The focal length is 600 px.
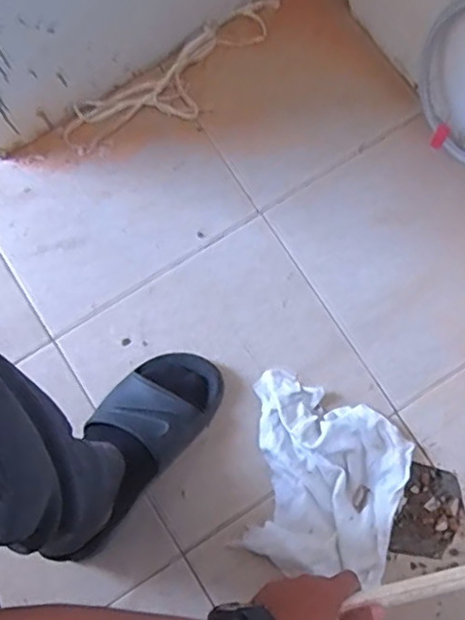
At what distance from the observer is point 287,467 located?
26.70 inches

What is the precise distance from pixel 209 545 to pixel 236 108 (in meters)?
0.55

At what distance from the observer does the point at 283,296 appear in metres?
0.73

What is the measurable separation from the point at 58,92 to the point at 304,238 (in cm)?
34.6

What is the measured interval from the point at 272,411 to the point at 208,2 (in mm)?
527

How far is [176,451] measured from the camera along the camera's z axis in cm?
69.6

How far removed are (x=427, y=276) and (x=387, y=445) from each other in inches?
8.84

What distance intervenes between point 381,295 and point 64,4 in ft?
1.56

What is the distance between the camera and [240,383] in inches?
27.85

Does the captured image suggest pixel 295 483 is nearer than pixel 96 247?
Yes

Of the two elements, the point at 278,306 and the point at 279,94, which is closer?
the point at 278,306

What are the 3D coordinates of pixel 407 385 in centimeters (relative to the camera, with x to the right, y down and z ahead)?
(21.0, 9.0, 69.4)

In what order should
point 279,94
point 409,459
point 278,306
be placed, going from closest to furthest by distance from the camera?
point 409,459, point 278,306, point 279,94

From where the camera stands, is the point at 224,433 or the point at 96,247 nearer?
the point at 224,433

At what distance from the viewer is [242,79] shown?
82.5cm

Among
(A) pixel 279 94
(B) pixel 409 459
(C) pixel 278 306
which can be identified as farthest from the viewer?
(A) pixel 279 94

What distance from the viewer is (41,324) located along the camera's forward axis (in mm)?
764

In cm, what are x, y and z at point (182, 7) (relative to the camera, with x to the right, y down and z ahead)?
(-5.9, -37.2, 78.8)

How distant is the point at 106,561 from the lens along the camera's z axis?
0.67 m

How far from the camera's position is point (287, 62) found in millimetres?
832

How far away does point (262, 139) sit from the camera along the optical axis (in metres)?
0.79

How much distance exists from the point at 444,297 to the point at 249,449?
30.7cm

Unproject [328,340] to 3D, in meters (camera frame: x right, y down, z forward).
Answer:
(0.117, 0.037, 0.716)
